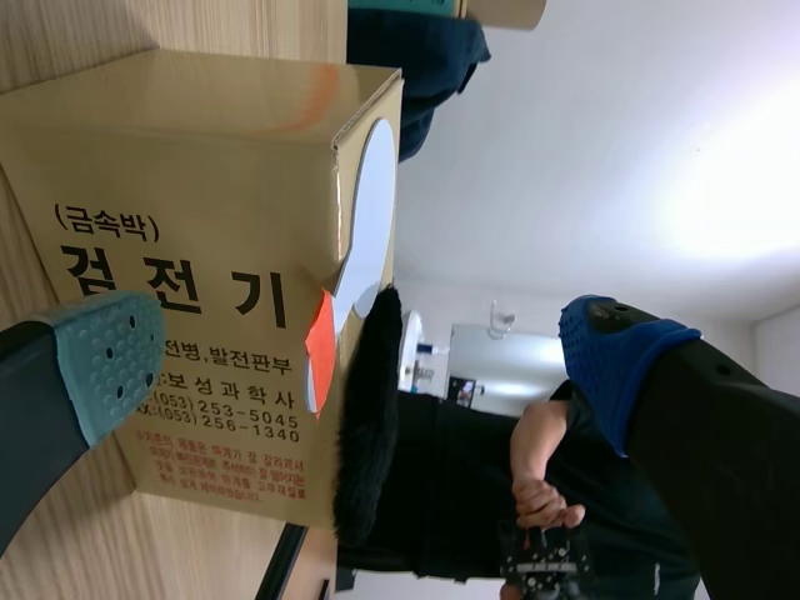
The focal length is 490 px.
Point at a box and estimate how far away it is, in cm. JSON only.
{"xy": [193, 180], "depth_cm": 12.6}
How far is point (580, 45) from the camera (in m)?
1.096
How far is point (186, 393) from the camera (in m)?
0.176
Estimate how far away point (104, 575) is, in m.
0.221
